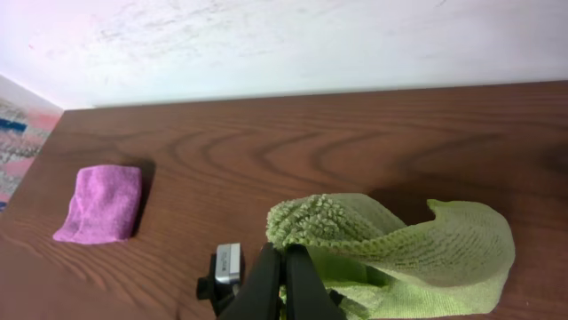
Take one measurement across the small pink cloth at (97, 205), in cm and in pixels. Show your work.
Physical size ≈ 12.9 cm
Endpoints: (93, 244), (102, 165)
Size in the image = √((102 - 93)² + (244 - 165)²) = 80 px
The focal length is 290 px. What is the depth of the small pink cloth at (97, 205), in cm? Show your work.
Depth = focal length · physical size / size in the image = 290 · 12.9 / 80 = 46.8 cm
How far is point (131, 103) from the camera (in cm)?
73.6
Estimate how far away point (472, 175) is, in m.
0.290
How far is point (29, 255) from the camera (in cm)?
57.6
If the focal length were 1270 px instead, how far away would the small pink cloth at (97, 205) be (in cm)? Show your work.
Depth = focal length · physical size / size in the image = 1270 · 12.9 / 80 = 204.8 cm
